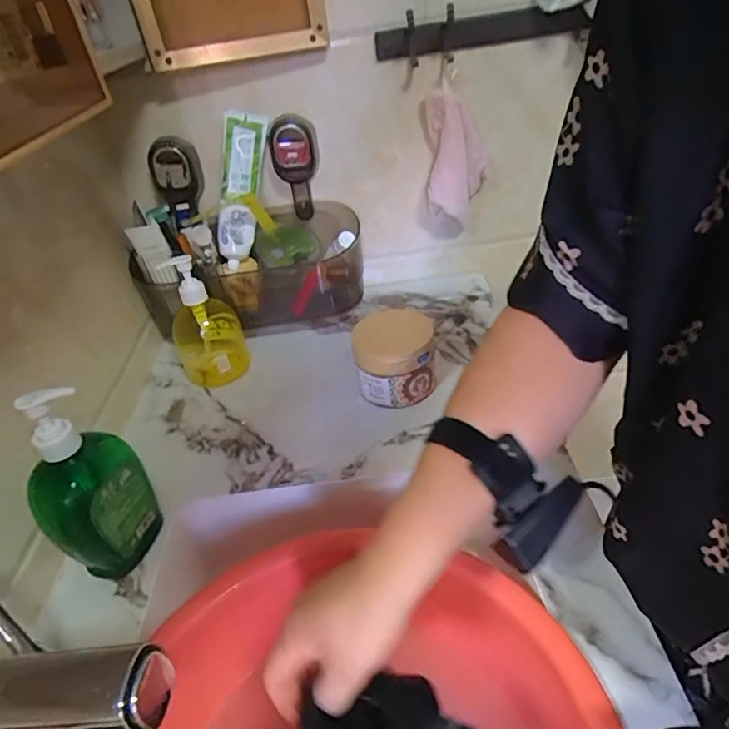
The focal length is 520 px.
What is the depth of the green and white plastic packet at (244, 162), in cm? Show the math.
Opposite edges: (243, 112), (237, 201)
Actual size: about 11.7 cm
Size in the image = sqrt((243 - 237)^2 + (201 - 112)^2) = 89 px
Distance from the camera = focal length * actual size / size in the image = 520 * 11.7 / 89 = 68.4 cm
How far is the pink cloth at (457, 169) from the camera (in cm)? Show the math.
Opposite edges: (445, 81), (442, 238)
Actual size: about 21.8 cm
Size in the image = sqrt((445 - 442)^2 + (238 - 81)^2) = 157 px
Distance from the camera = focal length * actual size / size in the image = 520 * 21.8 / 157 = 72.2 cm
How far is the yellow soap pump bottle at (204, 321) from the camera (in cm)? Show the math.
Opposite edges: (181, 255), (224, 385)
Actual size: about 17.3 cm
Size in the image = sqrt((224 - 181)^2 + (385 - 255)^2) = 137 px
Distance from the camera = focal length * actual size / size in the image = 520 * 17.3 / 137 = 65.7 cm
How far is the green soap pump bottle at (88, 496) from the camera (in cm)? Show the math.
Opposite edges: (14, 400), (154, 542)
Actual size: about 16.8 cm
Size in the image = sqrt((154 - 14)^2 + (542 - 400)^2) = 199 px
Distance from the camera = focal length * actual size / size in the image = 520 * 16.8 / 199 = 43.9 cm
